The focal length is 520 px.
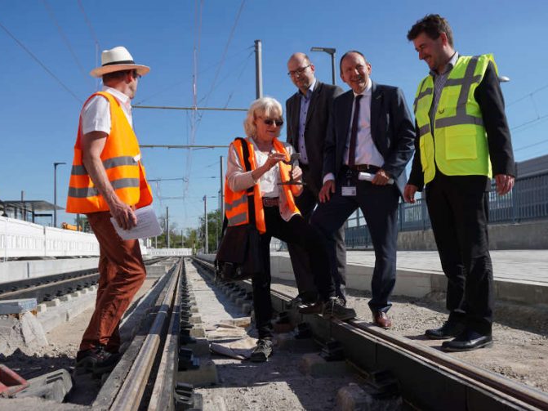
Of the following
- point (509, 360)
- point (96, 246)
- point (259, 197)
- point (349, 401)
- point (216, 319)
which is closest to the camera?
point (349, 401)

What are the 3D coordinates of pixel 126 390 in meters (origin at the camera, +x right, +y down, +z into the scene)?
(-0.62, 0.78, 2.19)

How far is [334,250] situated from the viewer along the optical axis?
4403 mm

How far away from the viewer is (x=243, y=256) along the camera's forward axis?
12.2 ft

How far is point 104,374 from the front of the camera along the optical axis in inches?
116

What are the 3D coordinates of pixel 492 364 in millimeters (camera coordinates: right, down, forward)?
(1188, 863, 2806)

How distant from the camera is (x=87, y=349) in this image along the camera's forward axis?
328 cm

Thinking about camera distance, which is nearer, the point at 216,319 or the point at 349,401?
the point at 349,401

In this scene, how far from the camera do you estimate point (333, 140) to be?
4431 millimetres

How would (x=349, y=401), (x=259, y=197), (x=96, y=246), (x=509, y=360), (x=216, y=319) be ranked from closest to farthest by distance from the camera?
(x=349, y=401), (x=509, y=360), (x=259, y=197), (x=216, y=319), (x=96, y=246)

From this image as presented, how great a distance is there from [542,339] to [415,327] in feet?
2.99

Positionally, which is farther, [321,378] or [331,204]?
[331,204]

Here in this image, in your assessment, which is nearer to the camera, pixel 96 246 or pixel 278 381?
pixel 278 381

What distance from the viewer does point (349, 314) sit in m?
3.83

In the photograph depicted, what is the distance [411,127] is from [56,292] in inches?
313

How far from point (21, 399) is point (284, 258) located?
31.9 feet

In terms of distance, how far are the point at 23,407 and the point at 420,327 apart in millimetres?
3005

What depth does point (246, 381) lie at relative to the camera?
3.18m

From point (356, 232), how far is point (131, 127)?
22.5m

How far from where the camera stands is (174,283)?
10418mm

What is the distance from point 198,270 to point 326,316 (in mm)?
19039

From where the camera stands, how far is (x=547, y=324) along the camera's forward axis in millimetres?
3873

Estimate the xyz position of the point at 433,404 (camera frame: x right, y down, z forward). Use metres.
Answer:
(0.73, 0.91, 2.37)
